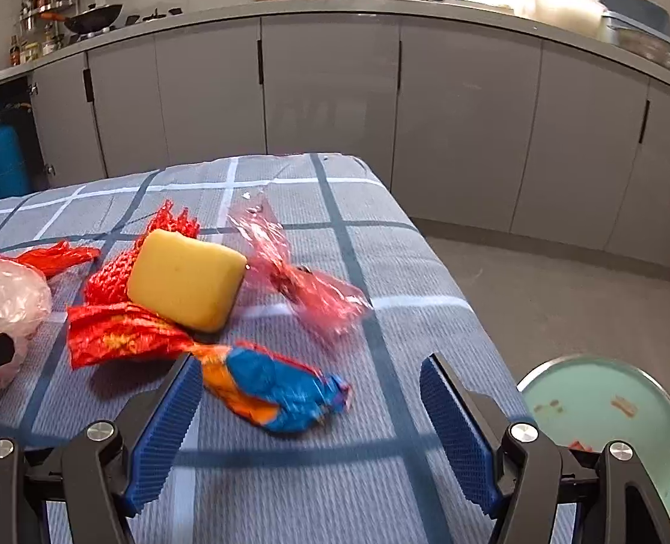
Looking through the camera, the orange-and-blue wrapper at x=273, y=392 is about 15.9cm away.
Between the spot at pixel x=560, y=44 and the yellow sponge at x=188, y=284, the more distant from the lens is the spot at pixel x=560, y=44.
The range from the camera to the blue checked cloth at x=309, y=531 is 12.4cm.
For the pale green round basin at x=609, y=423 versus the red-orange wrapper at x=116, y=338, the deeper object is the pale green round basin.
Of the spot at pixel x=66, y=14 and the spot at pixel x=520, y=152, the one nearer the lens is the spot at pixel x=520, y=152.
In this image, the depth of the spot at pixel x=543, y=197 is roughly 106.1cm.
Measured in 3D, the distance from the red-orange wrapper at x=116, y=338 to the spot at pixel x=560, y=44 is 119.8cm.
